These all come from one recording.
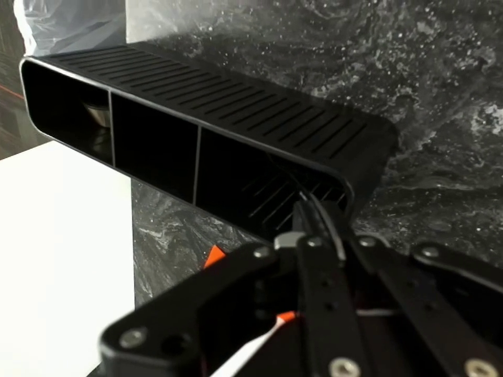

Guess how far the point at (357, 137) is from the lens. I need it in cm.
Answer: The point at (357, 137) sits about 23.4 centimeters away.
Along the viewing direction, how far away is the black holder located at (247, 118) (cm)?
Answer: That's 23.4 centimeters.
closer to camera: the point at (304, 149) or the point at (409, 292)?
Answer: The nearer one is the point at (409, 292).
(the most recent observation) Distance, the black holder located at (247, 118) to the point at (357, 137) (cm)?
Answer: Roughly 6.8 centimeters in a straight line.
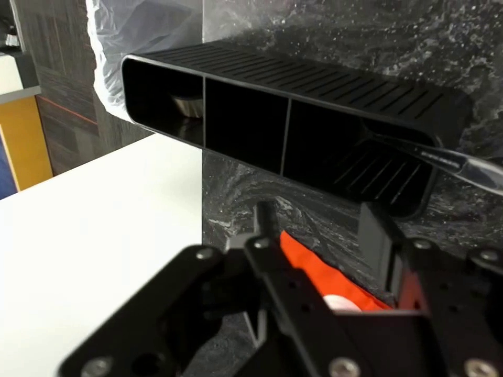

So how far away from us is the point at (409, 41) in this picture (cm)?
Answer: Approximately 29.3 centimeters.
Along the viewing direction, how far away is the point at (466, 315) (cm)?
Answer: 8.7 centimeters from the camera.
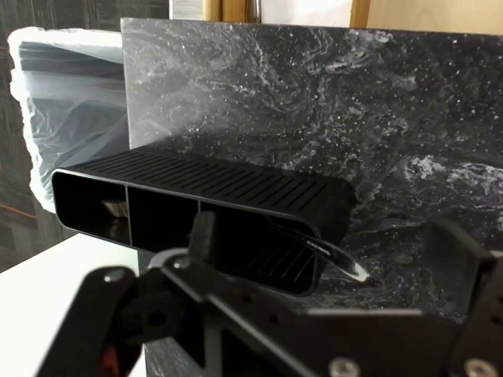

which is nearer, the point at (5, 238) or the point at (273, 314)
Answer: The closer one is the point at (273, 314).
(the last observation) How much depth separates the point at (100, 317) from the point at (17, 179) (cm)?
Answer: It's 205.1 centimeters deeper.
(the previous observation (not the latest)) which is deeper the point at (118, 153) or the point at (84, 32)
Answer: The point at (84, 32) is the farther one.
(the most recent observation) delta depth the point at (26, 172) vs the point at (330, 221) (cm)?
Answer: My estimate is 178.8 centimeters.
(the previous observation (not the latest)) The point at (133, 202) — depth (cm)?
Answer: Maybe 94.5 centimeters.
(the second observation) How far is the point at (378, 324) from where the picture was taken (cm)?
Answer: Looks like 9.4 centimeters.
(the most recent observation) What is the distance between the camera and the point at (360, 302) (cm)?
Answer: I'd say 38.2 centimeters.
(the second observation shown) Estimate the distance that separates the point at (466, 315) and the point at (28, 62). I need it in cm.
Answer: Looks like 291.4 centimeters.
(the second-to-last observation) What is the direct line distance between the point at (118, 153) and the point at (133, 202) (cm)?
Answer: Approximately 26.6 centimeters.
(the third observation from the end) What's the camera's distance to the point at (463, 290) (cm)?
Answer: Depth: 11.1 centimeters.
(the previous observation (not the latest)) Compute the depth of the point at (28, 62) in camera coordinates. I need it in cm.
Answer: 245.6 centimeters from the camera.
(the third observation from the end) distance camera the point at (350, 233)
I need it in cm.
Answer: Approximately 14.1 centimeters.
